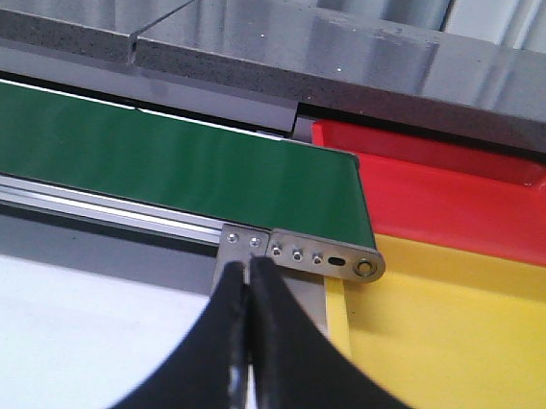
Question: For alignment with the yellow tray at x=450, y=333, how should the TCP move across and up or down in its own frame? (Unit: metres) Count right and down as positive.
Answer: (0.151, 0.173)

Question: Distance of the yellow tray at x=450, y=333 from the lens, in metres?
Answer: 0.361

